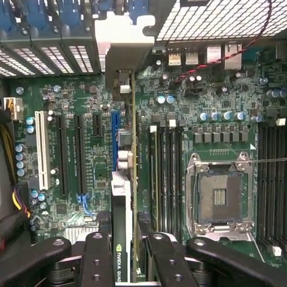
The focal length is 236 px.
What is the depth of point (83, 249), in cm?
10.4
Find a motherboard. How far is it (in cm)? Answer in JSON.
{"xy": [82, 107], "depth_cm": 26.4}
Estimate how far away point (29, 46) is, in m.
0.164
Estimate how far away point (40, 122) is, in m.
0.254
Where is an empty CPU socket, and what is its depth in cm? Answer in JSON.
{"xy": [219, 194], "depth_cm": 26.9}
